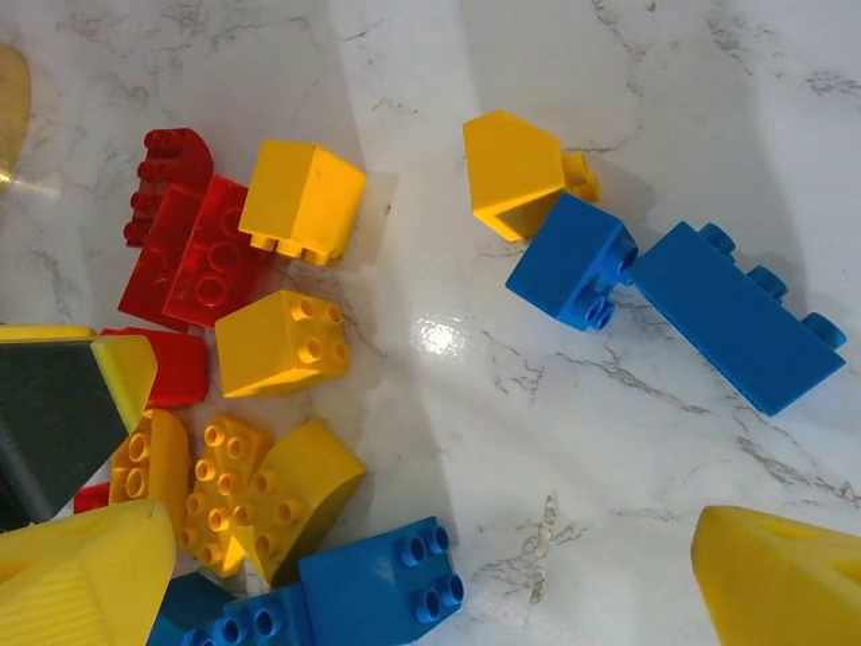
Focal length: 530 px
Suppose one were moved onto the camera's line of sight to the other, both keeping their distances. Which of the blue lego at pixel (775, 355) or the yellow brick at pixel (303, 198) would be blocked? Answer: the yellow brick
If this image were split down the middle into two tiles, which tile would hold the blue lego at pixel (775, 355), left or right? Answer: right
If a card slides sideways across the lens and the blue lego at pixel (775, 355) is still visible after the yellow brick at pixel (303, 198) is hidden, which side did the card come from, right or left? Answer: left
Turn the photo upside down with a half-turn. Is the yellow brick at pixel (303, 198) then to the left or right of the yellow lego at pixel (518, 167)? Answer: right
